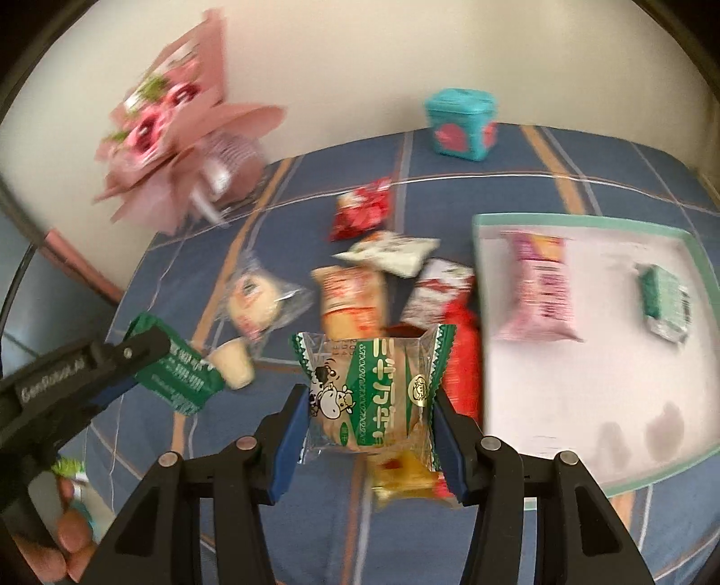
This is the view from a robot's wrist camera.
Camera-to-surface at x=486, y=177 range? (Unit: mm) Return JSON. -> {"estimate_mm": 278}
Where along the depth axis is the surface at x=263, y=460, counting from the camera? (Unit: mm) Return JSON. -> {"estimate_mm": 70}
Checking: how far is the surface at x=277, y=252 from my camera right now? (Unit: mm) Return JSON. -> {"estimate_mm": 323}
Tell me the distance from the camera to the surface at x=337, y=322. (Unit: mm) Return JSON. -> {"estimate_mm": 207}
